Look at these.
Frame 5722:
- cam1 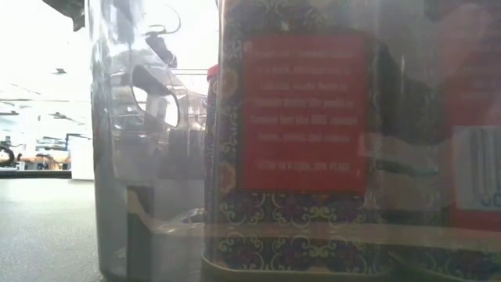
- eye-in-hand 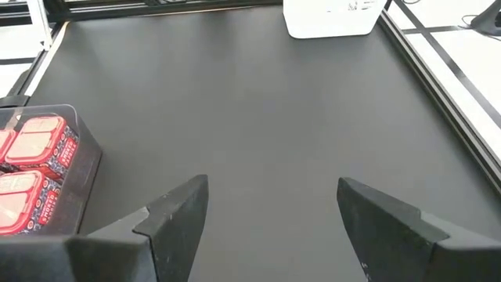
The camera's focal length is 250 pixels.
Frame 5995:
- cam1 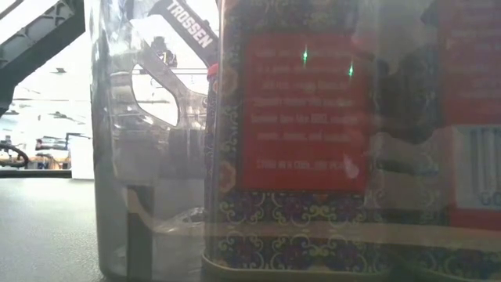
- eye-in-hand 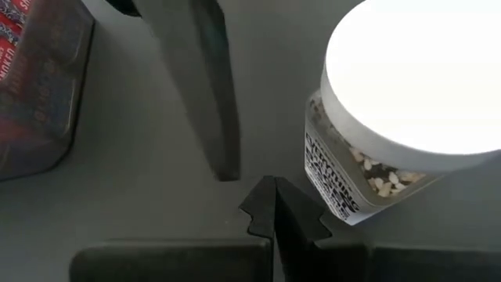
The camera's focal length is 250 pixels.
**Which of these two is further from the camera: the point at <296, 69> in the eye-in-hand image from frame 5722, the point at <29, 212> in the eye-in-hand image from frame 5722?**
the point at <296, 69> in the eye-in-hand image from frame 5722

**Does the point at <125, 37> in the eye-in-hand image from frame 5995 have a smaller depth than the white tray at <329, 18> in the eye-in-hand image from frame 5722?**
yes

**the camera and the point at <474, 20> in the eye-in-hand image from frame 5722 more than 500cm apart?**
no

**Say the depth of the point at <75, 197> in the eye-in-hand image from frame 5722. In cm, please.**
31.6cm

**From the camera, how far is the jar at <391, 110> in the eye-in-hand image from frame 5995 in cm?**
5.1cm

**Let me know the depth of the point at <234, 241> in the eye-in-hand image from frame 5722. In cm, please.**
30.8cm

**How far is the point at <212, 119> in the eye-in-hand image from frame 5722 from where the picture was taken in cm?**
41.9cm

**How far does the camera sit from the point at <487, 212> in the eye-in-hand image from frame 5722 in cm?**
31.9cm

